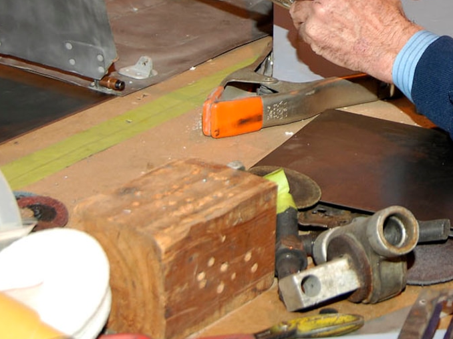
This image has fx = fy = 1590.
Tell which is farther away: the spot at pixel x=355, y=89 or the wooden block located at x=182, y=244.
The spot at pixel x=355, y=89
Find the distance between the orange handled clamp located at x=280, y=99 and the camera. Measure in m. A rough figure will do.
1.7 meters
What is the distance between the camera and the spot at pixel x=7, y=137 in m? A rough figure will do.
1.7 meters
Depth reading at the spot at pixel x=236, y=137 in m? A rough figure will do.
1.7 meters
